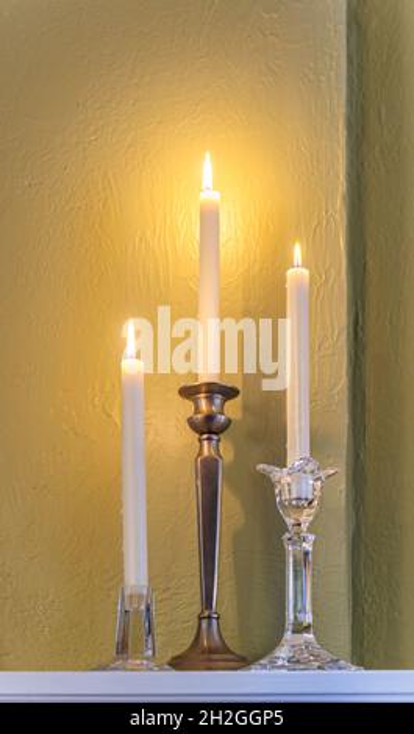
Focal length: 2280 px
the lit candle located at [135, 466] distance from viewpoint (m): 2.23
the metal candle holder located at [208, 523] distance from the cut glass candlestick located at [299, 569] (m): 0.12
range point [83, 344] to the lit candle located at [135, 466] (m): 0.24
